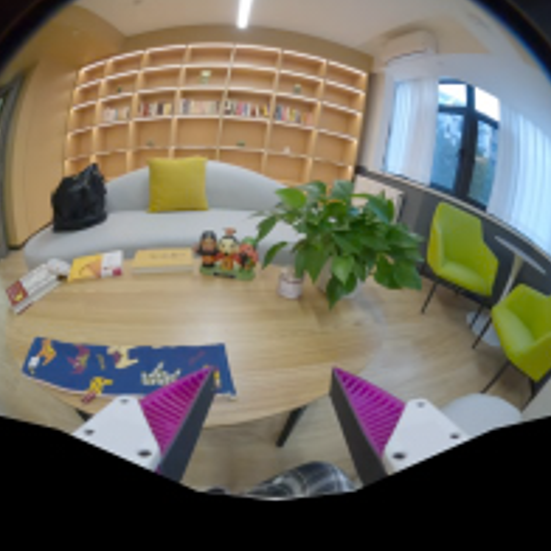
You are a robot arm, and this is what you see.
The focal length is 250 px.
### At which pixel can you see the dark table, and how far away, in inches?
not found

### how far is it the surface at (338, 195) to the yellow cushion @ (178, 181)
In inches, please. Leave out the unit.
47

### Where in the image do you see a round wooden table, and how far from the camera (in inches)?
(271, 330), 23 inches

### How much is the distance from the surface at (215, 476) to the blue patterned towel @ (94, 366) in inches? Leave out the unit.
21

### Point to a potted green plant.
(347, 237)

